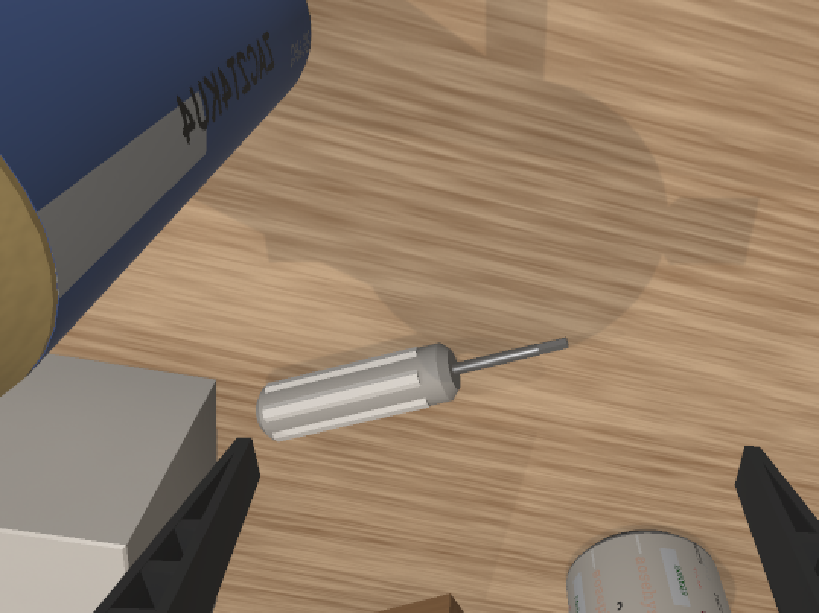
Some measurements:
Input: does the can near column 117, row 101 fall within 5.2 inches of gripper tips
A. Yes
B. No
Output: A. Yes
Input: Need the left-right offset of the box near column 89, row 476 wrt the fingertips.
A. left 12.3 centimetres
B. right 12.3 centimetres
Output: A. left 12.3 centimetres
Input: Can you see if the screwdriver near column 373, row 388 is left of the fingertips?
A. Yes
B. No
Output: A. Yes
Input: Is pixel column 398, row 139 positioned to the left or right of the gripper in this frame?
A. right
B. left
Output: B. left
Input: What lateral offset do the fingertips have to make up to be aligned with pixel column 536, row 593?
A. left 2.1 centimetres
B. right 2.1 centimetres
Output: B. right 2.1 centimetres
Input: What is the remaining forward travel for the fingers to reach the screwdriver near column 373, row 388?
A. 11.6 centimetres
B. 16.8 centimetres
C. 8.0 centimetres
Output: C. 8.0 centimetres
